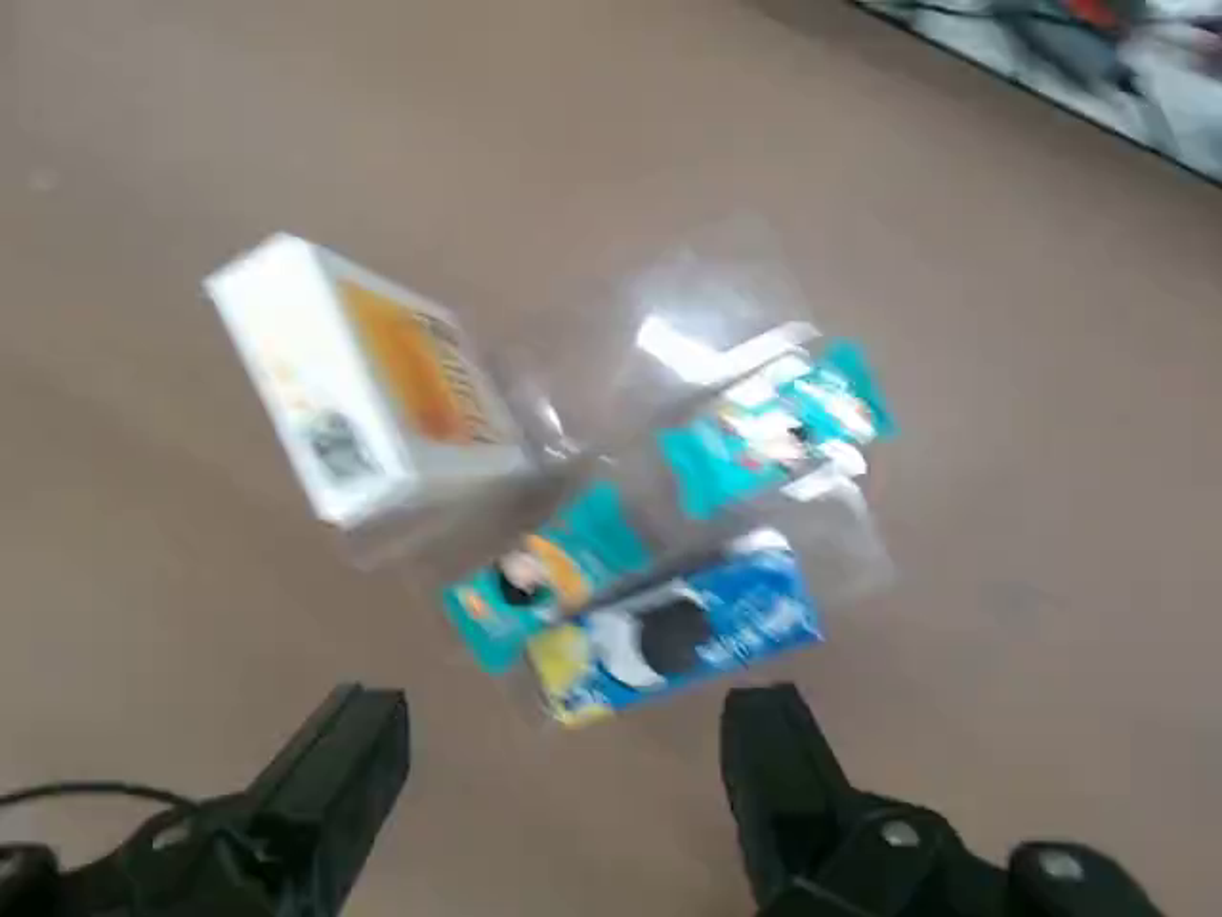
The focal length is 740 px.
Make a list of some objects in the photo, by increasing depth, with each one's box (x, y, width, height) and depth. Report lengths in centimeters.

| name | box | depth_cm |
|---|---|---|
| white orange box | [204, 233, 327, 296] | 25.1 |
| blue snack package | [657, 340, 238, 180] | 40.7 |
| blue snack package | [443, 481, 206, 193] | 42.3 |
| blue snack package | [527, 529, 294, 197] | 45.3 |
| clear plastic bag | [336, 220, 556, 452] | 53.8 |

